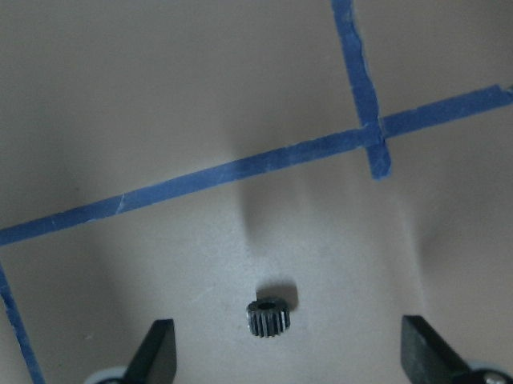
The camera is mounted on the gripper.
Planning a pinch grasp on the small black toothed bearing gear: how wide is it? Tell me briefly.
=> Best guess: 2.1 centimetres.
